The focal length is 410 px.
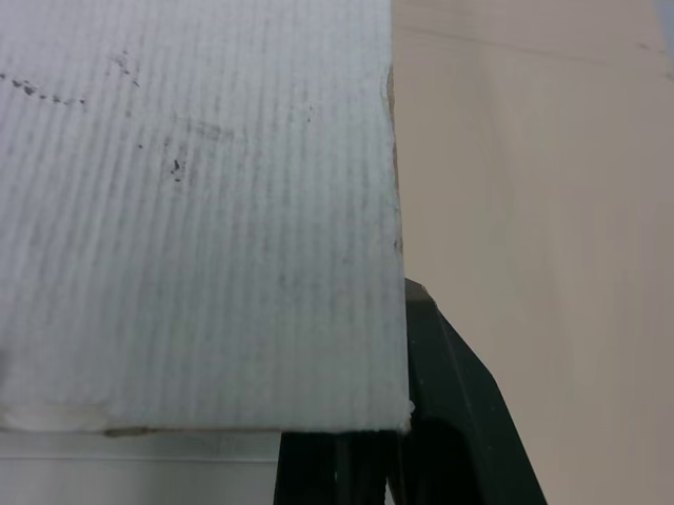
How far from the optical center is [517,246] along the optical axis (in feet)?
0.658

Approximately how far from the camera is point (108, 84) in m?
0.065

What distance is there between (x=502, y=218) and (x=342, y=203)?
0.166 meters

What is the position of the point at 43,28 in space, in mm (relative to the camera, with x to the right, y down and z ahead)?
(-48, -37, 66)

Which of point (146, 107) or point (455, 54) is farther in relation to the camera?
point (455, 54)

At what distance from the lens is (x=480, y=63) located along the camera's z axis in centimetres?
24.2

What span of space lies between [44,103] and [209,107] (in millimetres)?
25

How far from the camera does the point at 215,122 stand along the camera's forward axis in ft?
0.208

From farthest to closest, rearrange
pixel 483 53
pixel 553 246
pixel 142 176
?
1. pixel 483 53
2. pixel 553 246
3. pixel 142 176

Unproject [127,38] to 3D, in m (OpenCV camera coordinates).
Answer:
(-0.035, -0.035, 0.067)

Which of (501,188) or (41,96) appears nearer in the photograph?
(41,96)

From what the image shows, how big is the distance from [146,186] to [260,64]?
1.04 inches

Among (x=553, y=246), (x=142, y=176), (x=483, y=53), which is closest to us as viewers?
(x=142, y=176)

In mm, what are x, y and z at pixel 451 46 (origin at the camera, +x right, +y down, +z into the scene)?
(67, -123, 244)

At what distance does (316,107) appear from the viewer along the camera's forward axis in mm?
64

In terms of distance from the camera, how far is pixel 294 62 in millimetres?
66

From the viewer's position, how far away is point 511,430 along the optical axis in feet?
0.201

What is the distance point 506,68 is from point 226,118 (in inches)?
9.14

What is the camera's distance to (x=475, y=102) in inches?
9.09

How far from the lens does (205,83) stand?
65 mm

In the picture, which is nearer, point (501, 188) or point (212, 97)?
point (212, 97)
